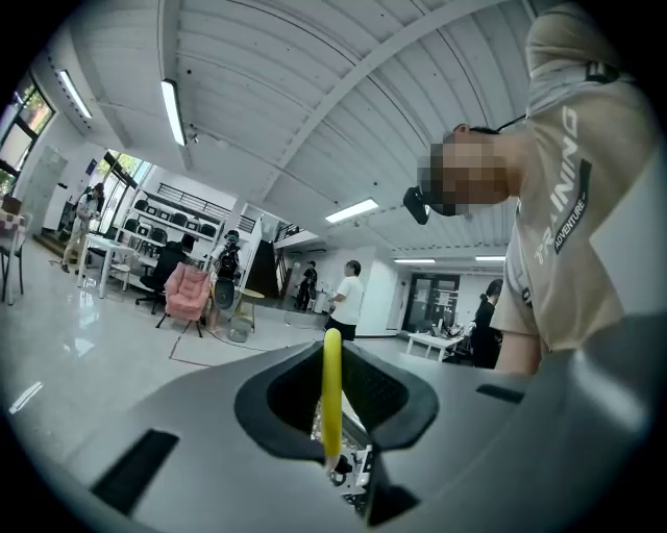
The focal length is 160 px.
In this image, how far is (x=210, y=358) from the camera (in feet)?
4.476

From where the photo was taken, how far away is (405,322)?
17.787 ft

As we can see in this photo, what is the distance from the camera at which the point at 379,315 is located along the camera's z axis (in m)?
4.695

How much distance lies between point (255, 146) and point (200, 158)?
154.1 centimetres

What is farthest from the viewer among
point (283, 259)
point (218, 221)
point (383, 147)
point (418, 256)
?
point (283, 259)

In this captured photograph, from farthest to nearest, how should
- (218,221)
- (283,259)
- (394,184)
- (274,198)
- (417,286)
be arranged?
1. (283,259)
2. (417,286)
3. (274,198)
4. (218,221)
5. (394,184)

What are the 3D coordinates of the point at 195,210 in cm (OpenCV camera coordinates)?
(-262.2, -107.1, 236.7)

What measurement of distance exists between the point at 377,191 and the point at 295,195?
1705 mm

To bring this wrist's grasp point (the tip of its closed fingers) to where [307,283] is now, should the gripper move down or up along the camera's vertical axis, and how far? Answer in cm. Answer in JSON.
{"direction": "down", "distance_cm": 52.7}

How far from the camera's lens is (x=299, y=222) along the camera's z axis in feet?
13.251

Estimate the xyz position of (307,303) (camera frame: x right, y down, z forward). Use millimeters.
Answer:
(-820, 1267, 5237)

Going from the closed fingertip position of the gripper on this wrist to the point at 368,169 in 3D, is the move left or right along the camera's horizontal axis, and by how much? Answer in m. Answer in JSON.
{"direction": "right", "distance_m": 0.507}

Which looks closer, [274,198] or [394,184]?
[394,184]

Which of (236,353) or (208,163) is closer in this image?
(236,353)

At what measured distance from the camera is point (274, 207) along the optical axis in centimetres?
365.7

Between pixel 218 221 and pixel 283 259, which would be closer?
pixel 218 221

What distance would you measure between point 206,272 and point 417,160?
11.355 ft

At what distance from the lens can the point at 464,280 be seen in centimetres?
425.6

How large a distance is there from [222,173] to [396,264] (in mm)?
5486

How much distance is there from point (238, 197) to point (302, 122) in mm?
2541

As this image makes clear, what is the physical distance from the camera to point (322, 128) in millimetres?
1504

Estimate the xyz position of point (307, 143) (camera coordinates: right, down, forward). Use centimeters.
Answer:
(-31.9, -164.0, 176.1)

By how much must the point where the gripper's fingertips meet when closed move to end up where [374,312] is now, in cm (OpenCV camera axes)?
(128.0, 135.7, 445.2)

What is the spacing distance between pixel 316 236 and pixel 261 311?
285.4 centimetres

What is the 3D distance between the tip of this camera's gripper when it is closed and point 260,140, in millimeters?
2718

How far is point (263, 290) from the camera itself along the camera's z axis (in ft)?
20.001

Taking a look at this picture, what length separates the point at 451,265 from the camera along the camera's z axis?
4089mm
